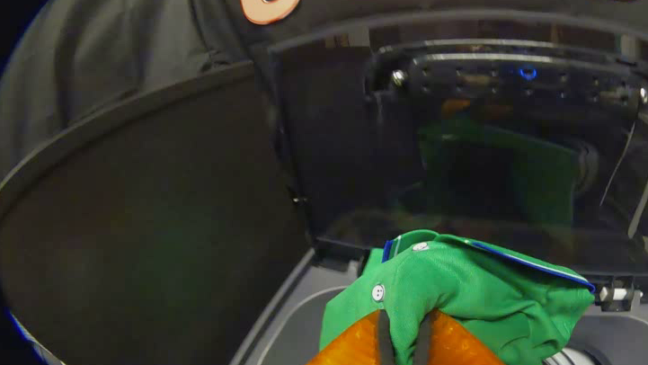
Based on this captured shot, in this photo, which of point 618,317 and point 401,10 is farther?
point 401,10

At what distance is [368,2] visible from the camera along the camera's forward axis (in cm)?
60.5

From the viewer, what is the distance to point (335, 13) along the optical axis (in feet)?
2.217

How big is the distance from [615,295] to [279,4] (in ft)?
3.452

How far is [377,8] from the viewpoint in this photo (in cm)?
60.2

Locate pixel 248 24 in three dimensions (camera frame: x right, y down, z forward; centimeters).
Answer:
(-30.3, -61.0, 86.1)

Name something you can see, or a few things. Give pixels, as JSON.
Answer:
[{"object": "green shirt", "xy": [478, 293]}, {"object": "dark curved panel", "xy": [137, 238]}, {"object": "grey washing machine", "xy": [290, 329]}]

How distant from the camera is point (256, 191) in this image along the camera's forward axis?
0.343 meters

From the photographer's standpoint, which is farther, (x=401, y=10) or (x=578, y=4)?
(x=401, y=10)

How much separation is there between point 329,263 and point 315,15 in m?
0.739

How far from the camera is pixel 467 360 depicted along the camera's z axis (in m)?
0.078

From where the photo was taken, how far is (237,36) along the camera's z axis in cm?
91.8

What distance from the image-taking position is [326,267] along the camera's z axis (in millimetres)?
371

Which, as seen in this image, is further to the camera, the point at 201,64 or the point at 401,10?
the point at 201,64

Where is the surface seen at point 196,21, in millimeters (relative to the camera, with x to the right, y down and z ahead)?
(-590, -744, 959)

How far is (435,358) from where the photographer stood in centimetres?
8.4

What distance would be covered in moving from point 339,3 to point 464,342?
835mm

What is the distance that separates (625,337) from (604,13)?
0.667 m
